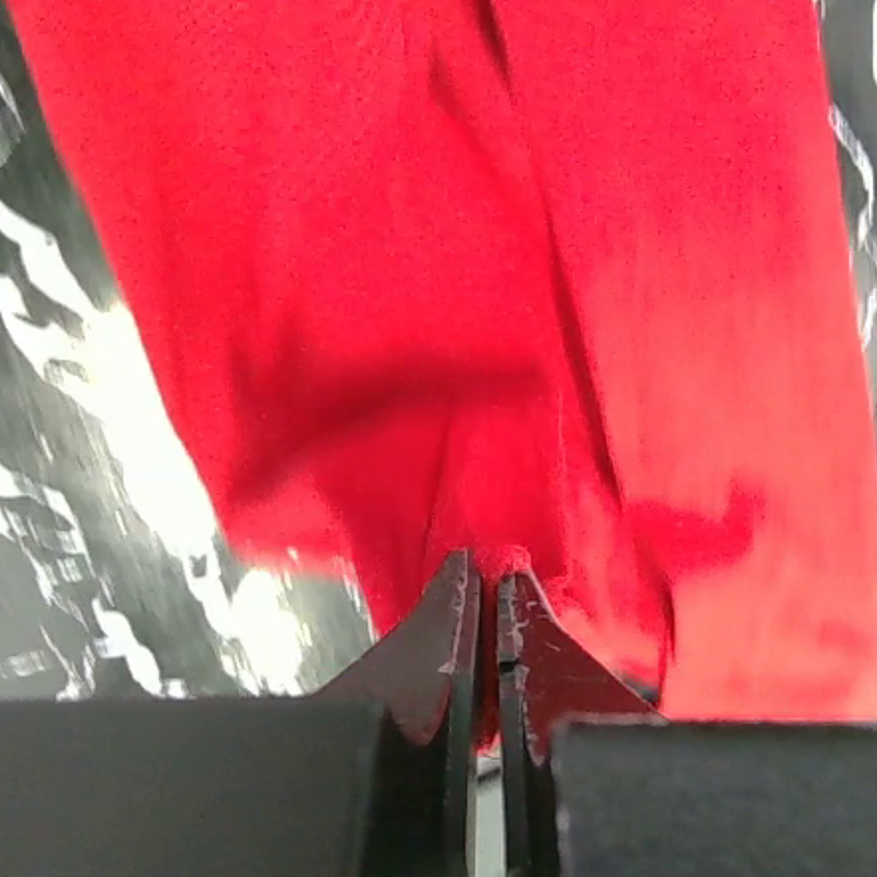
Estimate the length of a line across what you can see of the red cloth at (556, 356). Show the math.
Real size: about 24.1 cm
Endpoints: (150, 356), (860, 356)
Size in the image = 860 - 150 = 710 px
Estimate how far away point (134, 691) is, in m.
0.272
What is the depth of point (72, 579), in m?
0.255
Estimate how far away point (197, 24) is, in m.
0.200
